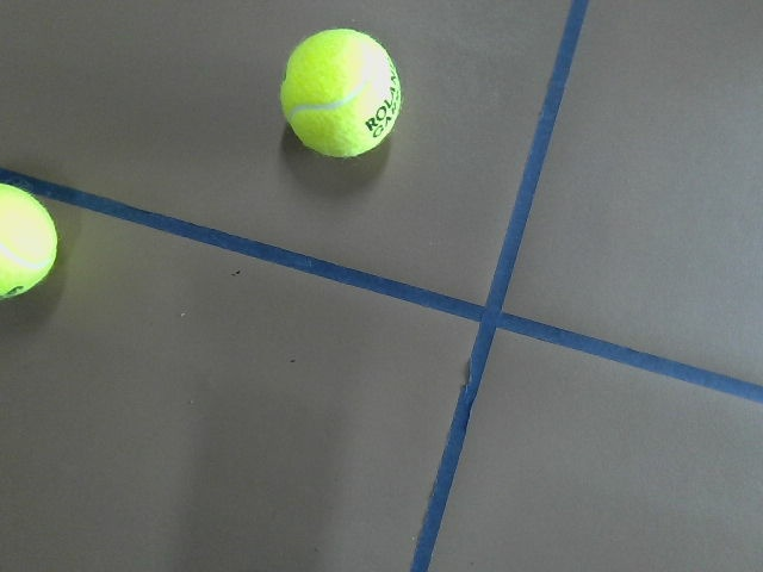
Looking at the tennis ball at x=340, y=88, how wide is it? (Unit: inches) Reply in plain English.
The estimated width of the tennis ball at x=340, y=88 is 2.6 inches.
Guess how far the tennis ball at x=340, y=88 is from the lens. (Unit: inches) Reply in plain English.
From the viewpoint of this photo, the tennis ball at x=340, y=88 is 11.2 inches away.
